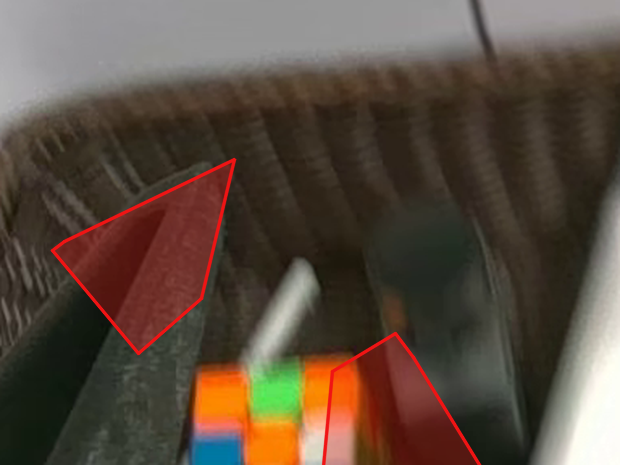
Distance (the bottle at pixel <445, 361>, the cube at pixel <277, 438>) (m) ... 0.076
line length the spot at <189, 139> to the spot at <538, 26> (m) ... 0.136
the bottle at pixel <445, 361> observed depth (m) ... 0.303
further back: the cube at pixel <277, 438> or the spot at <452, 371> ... cube at pixel <277, 438>
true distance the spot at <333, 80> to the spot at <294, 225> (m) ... 0.080
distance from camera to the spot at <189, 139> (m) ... 0.401
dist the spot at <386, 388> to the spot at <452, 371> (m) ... 0.109
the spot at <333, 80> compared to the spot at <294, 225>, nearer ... spot at <333, 80>
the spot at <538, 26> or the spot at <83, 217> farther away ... spot at <83, 217>
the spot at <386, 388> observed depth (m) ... 0.412
